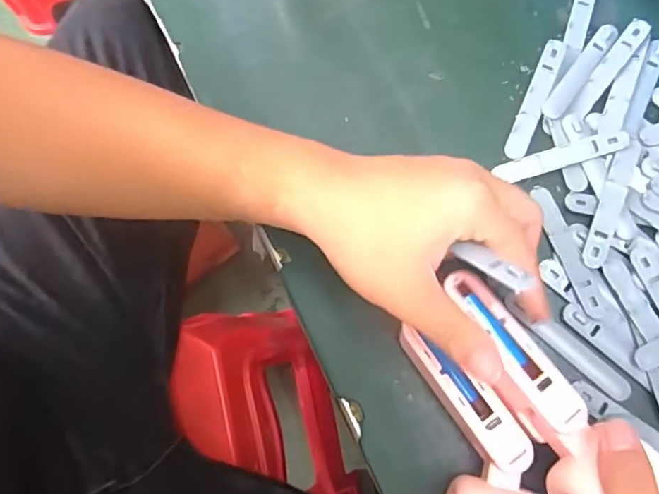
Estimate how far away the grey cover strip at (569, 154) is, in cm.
37.7
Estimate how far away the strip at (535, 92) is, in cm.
39.3
